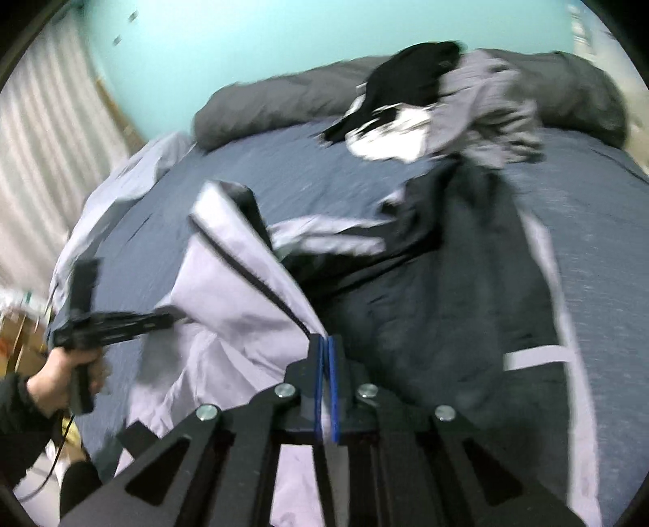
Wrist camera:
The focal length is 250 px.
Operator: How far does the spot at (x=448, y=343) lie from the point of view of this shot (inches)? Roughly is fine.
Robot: 9 inches
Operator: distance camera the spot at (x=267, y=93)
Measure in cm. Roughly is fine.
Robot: 75 centimeters
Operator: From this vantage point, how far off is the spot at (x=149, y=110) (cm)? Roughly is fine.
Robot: 114 centimeters
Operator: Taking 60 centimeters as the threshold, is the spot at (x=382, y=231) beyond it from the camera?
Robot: no
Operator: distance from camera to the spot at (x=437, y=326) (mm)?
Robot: 239 millimeters
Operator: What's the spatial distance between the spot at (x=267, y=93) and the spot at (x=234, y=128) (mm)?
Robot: 199 millimeters
